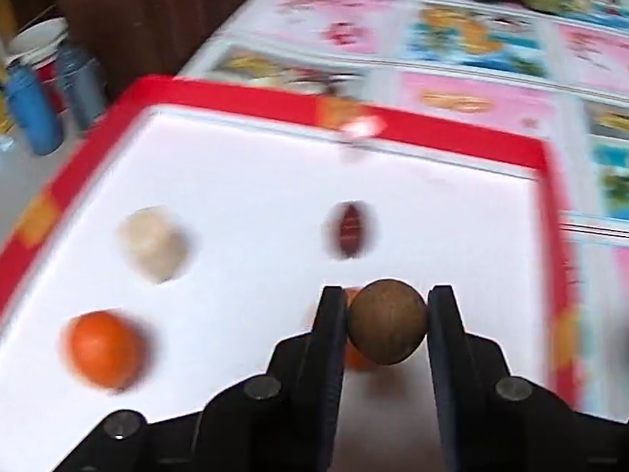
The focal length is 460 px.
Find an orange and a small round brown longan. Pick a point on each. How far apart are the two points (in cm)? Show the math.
Orange: pixel (107, 349), depth ≈ 14.1 cm
Small round brown longan: pixel (386, 319), depth ≈ 10.6 cm
Offset in the image plane ≈ 10.6 cm
Depth offset = 14.1 - 10.6 = 3.5 cm
Total distance = √(offset in the image plane² + depth offset²) = √(10.6² + 3.5²) = 11.2 cm
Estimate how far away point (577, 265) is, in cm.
22.7
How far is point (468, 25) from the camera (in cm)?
41.8
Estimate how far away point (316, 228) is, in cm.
22.8
